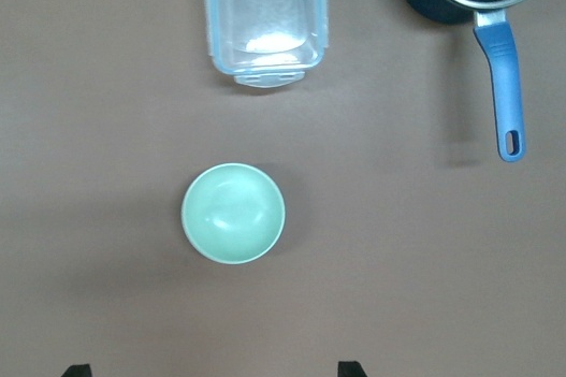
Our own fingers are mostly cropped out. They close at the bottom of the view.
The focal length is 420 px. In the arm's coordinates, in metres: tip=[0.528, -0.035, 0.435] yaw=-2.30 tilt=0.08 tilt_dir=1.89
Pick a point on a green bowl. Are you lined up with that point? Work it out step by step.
Green bowl: at (232, 211)
Spot straight below the gripper: (243, 206)
Offset right in the image: about -0.016 m
Offset up in the image: about -0.006 m
Image right, in the arm's axes = (cos(yaw), sin(yaw)) = (cos(-2.30), sin(-2.30)) = (-0.666, -0.746)
Image up, in the arm's axes = (-sin(yaw), cos(yaw)) = (0.746, -0.666)
Move = offset right * image right + offset up * image up = -0.016 * (-0.666, -0.746) + (-0.006) * (0.746, -0.666) = (0.006, 0.016) m
Target = tip + move = (0.528, -0.035) + (0.006, 0.016) = (0.534, -0.019) m
Length of the move = sqrt(0.006^2 + 0.016^2) = 0.017 m
Lined up (within 0.02 m)? 0.017 < 0.02, so yes
